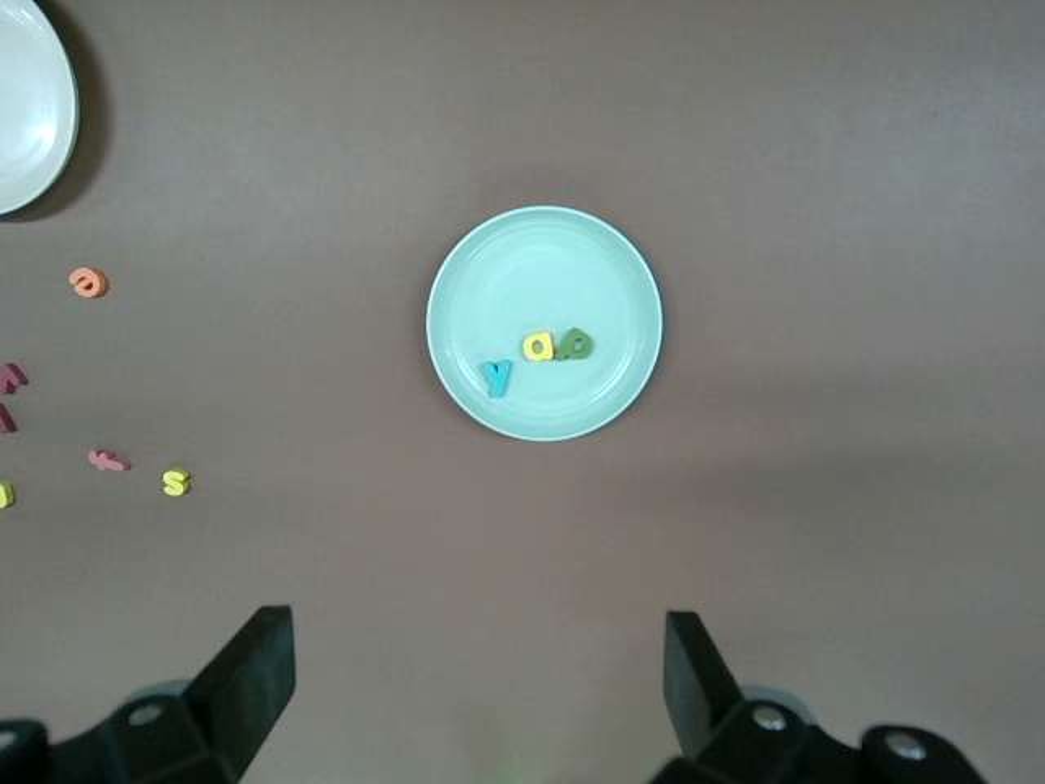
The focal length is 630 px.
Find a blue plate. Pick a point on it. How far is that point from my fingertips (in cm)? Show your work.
Where the fingertips would meet: at (485, 624), depth ~ 16.4 cm
Blue plate: at (552, 270), depth ~ 54.3 cm
Forward = object depth - fingertip depth = 54.3 - 16.4 = 37.9 cm
Right of the fingertips ~ 3.3 cm
Down from the fingertips ~ -16.6 cm
Total distance = sqrt(forward**2 + right**2 + down**2) = sqrt(37.9**2 + 3.3**2 + (-16.6)**2) = 41.5 cm
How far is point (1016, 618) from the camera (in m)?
0.611
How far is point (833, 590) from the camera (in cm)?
60.9
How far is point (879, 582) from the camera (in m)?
0.606
